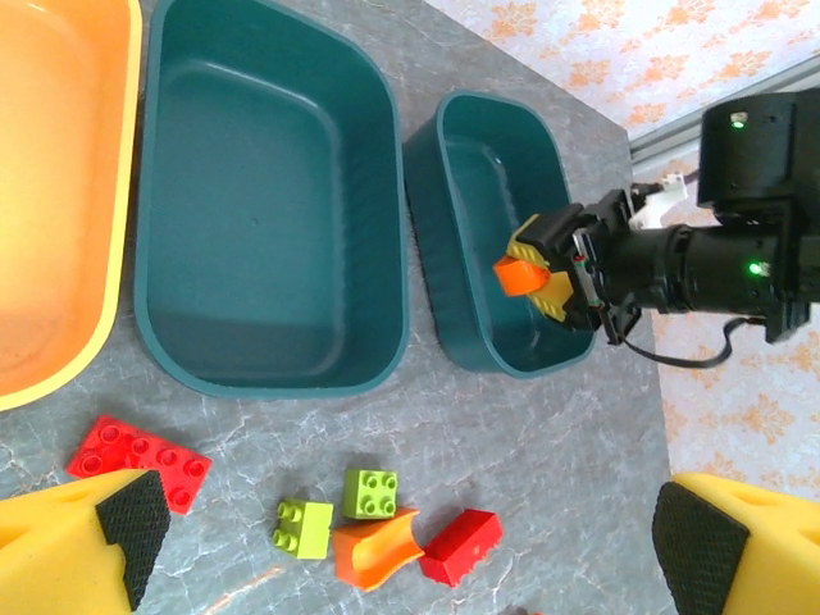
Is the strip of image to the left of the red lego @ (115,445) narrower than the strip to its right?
yes
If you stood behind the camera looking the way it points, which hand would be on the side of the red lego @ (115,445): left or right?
left
